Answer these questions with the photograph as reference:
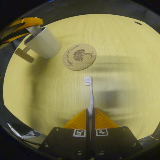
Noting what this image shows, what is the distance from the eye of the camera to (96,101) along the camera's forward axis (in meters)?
0.161

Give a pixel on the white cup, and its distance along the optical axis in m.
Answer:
(44, 43), 0.162 m

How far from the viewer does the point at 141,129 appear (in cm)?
10.0

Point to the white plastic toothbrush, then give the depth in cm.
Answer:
(91, 102), 15.5 cm

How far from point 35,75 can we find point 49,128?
8.61 inches

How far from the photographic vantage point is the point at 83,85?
17.8cm

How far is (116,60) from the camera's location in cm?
16.9

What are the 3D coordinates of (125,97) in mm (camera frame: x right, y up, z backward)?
(104, -44, -143)

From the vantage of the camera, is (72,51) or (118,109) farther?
(72,51)

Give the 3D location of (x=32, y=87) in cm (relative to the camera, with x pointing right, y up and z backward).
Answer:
(-17.9, -2.4, -23.1)

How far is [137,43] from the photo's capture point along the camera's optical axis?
159mm

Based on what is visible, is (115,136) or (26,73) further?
(26,73)

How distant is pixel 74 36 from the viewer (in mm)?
236

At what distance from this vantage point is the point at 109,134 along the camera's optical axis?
0.054m

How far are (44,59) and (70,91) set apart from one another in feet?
0.576

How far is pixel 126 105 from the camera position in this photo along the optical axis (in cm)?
13.7

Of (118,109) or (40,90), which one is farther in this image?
(40,90)

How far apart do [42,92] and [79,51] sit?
0.184 meters

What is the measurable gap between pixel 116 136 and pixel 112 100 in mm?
109
